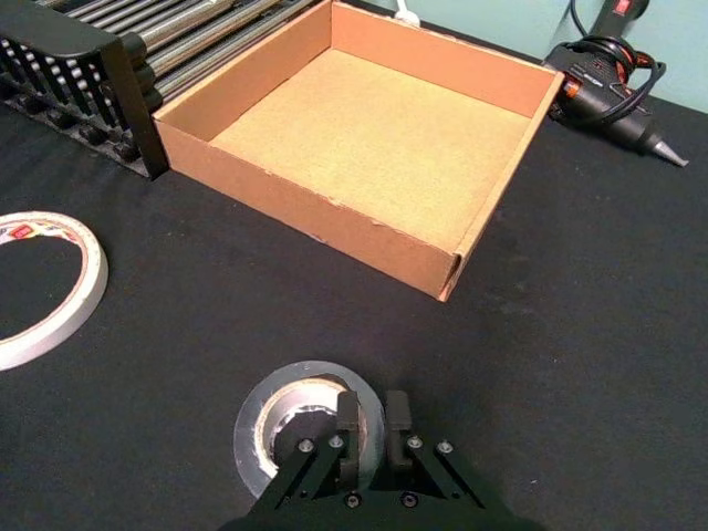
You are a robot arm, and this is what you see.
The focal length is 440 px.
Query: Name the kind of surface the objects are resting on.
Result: A flat black surface
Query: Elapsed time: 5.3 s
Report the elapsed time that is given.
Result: 5.3 s
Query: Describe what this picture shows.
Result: A robot gripper is positioned over a roll of tape on a dark surface, with another roll of tape, an open empty box, a roller rack and a black tool with a coiled cord nearby.
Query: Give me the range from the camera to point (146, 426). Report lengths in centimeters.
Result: 18.8 centimetres.
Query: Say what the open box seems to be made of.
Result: It seems to be made of brown cardboard.
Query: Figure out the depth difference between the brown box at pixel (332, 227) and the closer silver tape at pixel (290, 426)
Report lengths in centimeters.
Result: 5.1 centimetres.
